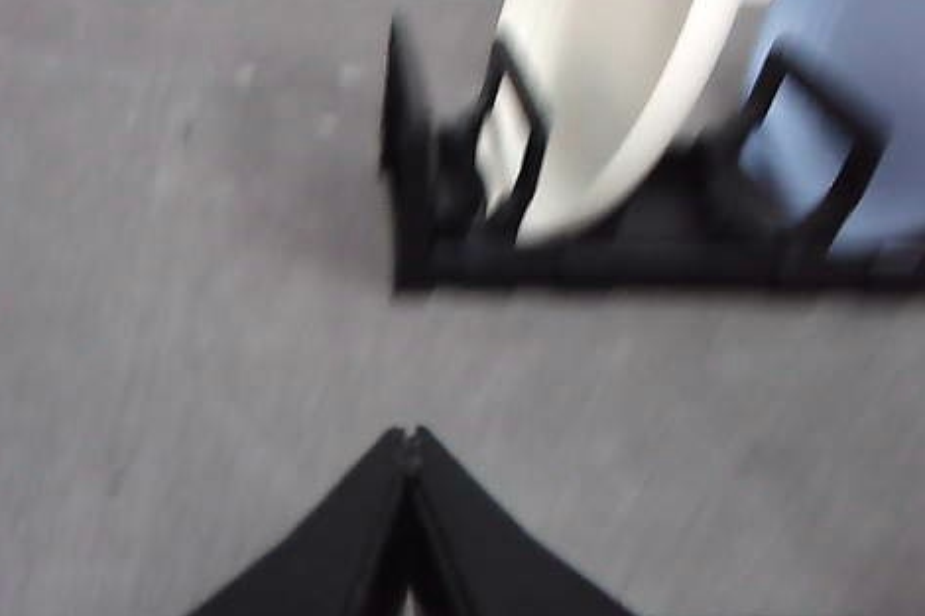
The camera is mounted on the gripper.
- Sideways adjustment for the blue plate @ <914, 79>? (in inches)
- Right by 9.2 in.
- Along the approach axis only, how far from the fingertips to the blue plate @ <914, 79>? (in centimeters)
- 31.7 cm.
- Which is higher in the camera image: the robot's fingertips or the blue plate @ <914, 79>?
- The blue plate @ <914, 79>.
